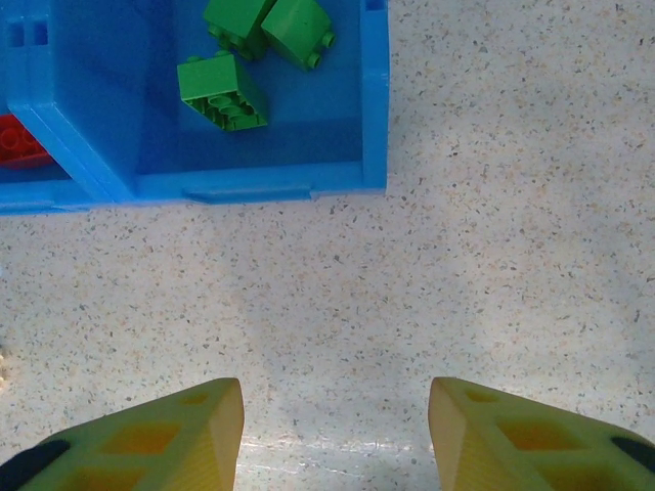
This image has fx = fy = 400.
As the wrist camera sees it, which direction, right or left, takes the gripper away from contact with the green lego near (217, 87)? Right.
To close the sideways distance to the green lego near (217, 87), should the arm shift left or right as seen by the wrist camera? Left.
